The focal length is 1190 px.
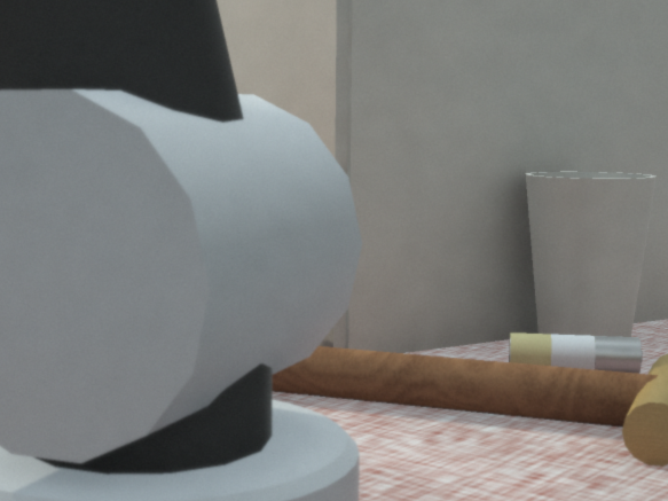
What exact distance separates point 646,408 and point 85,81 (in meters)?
0.27

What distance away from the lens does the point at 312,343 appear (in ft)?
1.38

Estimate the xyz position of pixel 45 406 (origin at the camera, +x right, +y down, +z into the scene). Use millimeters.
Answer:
(-83, 45, 339)

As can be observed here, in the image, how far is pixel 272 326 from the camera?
36.4 cm

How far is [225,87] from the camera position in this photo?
1.229ft

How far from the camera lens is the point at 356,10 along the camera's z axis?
2.190 feet

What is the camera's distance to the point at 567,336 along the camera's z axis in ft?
2.16

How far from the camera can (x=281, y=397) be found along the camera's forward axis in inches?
23.57

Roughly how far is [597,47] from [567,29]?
0.03 meters

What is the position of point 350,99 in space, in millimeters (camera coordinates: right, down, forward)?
(9, -85, 673)

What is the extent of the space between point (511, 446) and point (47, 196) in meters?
0.26

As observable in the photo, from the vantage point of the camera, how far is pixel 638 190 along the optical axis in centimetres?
69.3

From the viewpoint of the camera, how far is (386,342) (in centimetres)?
70.3

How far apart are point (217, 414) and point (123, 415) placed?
41 mm

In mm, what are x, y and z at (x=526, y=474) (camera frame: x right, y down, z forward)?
(77, 89, 478)

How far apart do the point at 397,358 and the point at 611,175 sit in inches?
9.67

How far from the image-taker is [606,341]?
2.144 feet
